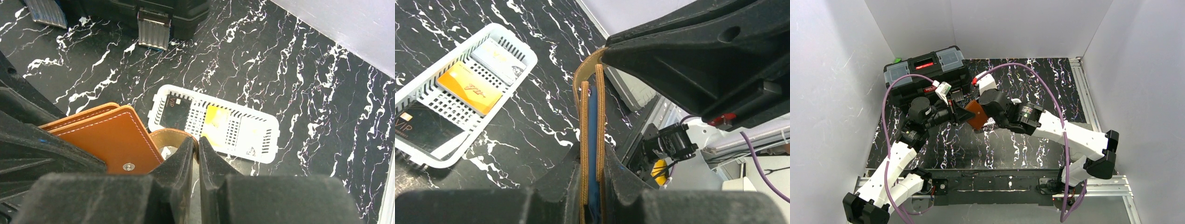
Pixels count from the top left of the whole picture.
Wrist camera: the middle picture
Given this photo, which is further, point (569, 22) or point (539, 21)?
point (569, 22)

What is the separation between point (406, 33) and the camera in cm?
36.5

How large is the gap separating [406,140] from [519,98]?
7.52 inches

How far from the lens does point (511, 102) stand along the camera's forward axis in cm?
43.0

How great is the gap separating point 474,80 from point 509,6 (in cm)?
23.7

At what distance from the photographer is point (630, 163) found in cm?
56.3

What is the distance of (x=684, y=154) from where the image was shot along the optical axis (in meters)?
0.506

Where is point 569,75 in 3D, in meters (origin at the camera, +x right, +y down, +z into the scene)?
(-0.053, -0.086, 0.559)

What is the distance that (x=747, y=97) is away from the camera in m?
0.125

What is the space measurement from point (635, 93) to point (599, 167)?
0.540 meters

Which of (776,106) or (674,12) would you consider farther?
(674,12)

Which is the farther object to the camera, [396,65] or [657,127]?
[657,127]

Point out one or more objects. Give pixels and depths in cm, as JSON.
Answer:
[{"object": "white basket", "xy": [514, 38], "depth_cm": 44.7}]

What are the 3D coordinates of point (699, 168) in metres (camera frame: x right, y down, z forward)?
(0.365, 0.193, 0.769)

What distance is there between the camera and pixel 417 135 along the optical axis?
30.8 cm

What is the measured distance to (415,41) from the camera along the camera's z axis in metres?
0.368

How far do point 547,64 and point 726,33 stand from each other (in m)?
0.454

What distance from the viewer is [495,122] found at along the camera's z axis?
39.5 centimetres
